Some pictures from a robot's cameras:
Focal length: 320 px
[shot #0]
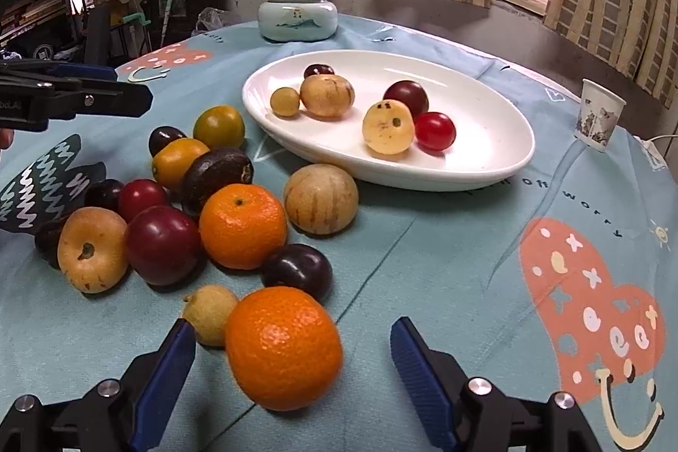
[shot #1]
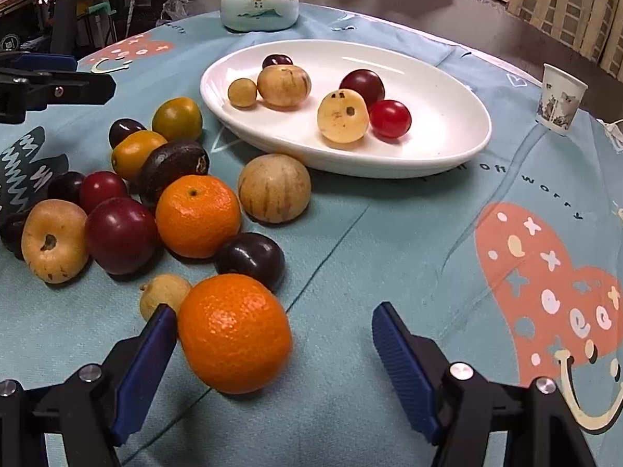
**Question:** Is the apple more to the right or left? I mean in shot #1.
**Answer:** Left

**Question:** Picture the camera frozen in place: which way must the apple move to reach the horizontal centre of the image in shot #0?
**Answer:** Right

